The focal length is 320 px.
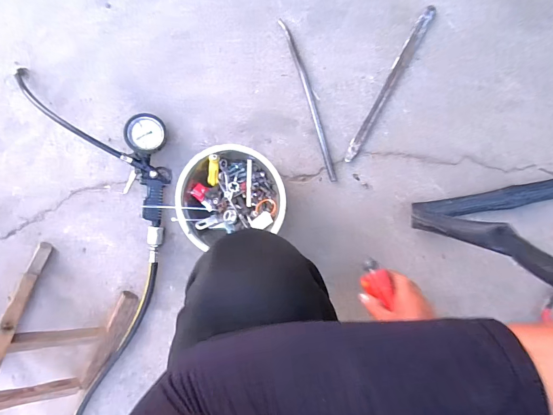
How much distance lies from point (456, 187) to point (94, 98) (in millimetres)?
699

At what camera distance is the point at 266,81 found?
58.6 cm

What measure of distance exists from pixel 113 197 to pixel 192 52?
327mm

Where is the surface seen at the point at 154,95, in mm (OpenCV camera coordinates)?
(-238, -219, 621)

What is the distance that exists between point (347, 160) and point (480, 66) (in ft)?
0.864

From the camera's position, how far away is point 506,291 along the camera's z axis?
513 millimetres

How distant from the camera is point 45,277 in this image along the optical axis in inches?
26.51

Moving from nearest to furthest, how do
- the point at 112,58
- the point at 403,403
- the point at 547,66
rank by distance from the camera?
the point at 403,403 < the point at 547,66 < the point at 112,58

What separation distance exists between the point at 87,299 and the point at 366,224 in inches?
23.19

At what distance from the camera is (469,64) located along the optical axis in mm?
529

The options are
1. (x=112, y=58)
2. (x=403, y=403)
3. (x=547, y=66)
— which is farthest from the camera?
(x=112, y=58)

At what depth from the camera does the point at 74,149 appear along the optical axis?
65.2 cm

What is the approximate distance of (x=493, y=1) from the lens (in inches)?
20.22

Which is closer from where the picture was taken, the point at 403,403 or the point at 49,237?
the point at 403,403

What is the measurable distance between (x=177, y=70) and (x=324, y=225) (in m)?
0.409

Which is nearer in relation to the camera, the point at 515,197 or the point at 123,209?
the point at 515,197

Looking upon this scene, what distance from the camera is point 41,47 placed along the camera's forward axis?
65.2 centimetres

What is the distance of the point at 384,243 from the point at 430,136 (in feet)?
0.655

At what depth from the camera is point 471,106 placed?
1.764 ft

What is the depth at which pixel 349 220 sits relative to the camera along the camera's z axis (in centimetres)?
57.8

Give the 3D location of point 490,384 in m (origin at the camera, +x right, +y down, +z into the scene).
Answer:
(0.109, 0.090, 0.162)

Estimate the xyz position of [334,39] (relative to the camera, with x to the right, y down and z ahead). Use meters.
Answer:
(0.102, -0.296, 0.563)
